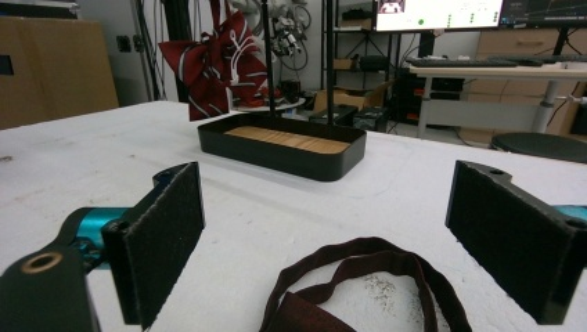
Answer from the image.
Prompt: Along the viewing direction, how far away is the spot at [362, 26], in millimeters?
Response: Around 2887 mm.

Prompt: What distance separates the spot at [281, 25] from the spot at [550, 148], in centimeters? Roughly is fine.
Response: Roughly 242 cm.

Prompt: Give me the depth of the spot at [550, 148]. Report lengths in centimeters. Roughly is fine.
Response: I'd say 98 cm.

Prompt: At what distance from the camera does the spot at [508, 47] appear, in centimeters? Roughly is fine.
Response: It's 197 cm away.

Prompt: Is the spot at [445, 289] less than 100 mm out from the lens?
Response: No

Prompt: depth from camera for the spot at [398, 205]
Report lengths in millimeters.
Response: Roughly 257 mm from the viewpoint.

